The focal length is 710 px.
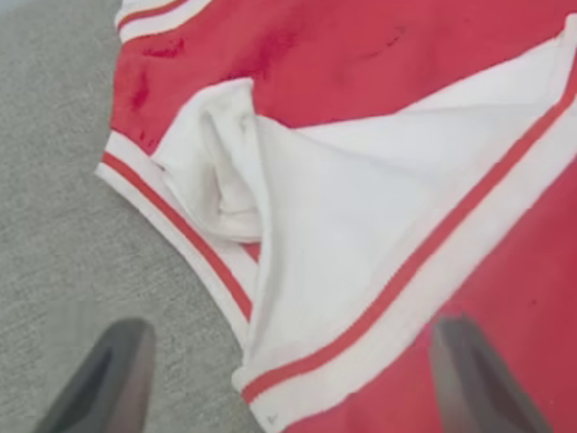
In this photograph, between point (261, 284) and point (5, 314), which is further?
point (5, 314)

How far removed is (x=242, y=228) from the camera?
18.8 centimetres

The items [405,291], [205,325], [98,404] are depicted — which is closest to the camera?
[98,404]

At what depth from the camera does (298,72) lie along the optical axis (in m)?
0.236

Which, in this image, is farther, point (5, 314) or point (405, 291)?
point (5, 314)

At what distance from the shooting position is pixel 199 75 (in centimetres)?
23.3

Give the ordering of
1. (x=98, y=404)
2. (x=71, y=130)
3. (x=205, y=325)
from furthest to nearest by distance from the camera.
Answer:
(x=71, y=130) > (x=205, y=325) > (x=98, y=404)

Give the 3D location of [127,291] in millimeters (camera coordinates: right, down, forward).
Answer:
(-44, 21, 194)

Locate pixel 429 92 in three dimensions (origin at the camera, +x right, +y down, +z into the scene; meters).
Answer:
(0.042, -0.037, 0.215)

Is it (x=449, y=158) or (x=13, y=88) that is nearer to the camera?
(x=449, y=158)

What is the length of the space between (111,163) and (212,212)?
4.4cm

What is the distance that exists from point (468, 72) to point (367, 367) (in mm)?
111

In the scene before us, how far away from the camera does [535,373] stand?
0.129m

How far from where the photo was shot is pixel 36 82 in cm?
28.7

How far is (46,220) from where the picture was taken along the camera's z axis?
0.221 meters

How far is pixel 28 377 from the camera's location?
18.1cm

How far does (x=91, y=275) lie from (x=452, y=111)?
4.32 inches

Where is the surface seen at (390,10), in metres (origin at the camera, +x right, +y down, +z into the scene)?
(0.035, -0.071, 0.252)

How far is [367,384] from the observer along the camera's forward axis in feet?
0.474

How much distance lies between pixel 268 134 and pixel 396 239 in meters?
0.046

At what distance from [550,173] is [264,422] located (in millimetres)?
87

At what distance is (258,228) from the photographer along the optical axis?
0.185 meters

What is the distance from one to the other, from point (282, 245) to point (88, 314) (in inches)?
2.39
